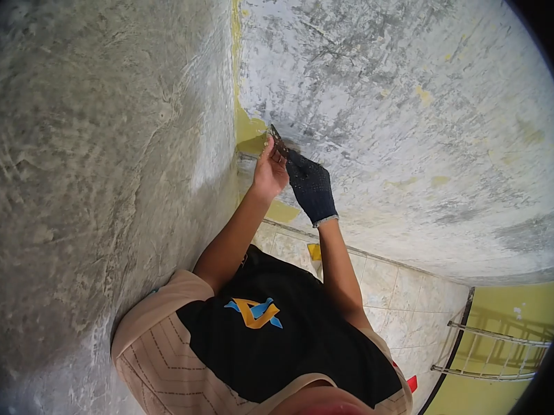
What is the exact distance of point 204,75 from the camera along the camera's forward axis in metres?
0.202

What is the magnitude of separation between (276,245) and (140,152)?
54.59 inches

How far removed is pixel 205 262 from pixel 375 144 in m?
0.440

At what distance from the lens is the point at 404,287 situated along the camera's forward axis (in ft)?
5.220

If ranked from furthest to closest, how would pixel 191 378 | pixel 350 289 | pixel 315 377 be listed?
pixel 350 289 → pixel 315 377 → pixel 191 378

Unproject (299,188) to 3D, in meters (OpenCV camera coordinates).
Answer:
(0.043, -0.035, 0.402)

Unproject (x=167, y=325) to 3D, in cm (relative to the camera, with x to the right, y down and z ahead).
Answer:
(-10.5, 11.8, 16.5)

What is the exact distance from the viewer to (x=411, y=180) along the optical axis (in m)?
0.461

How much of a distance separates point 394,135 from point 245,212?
356 millimetres

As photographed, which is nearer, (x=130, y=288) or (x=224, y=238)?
(x=130, y=288)

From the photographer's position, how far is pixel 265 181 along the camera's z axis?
47.7 centimetres

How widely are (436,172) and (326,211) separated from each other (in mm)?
301

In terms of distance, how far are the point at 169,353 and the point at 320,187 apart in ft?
1.157

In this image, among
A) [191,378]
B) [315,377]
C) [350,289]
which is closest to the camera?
[191,378]

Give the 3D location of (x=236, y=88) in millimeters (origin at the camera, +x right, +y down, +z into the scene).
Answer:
(-71, -226, 353)

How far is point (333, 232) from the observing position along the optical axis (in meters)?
0.401

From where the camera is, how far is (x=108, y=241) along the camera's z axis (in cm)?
12.4

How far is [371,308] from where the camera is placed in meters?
1.504

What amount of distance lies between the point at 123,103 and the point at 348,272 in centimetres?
45.9

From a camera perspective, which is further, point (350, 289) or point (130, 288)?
point (350, 289)

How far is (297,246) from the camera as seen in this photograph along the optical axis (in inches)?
59.69

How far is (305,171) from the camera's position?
16.15 inches
